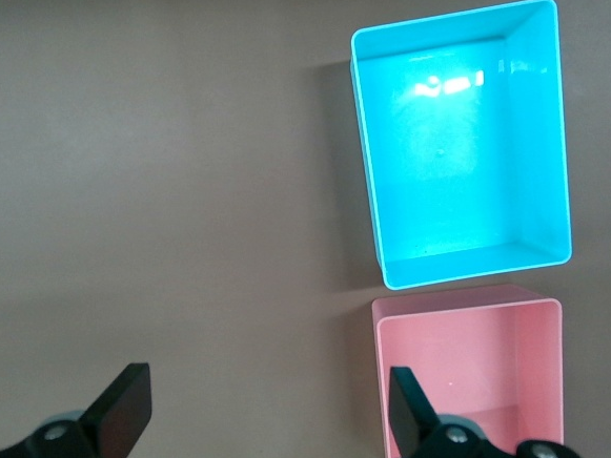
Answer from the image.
Q: How far does the camera sit from the spot at pixel (x=533, y=8)?
Options: 484 mm | 309 mm
A: 484 mm
Q: depth from camera for the spot at pixel (x=364, y=414)
Options: 652 mm | 1661 mm | 1041 mm
A: 652 mm
Q: Let me check the distance from the spot at pixel (x=52, y=357) to the spot at pixel (x=145, y=242).
Options: 353 mm | 247 mm | 507 mm | 726 mm
A: 247 mm
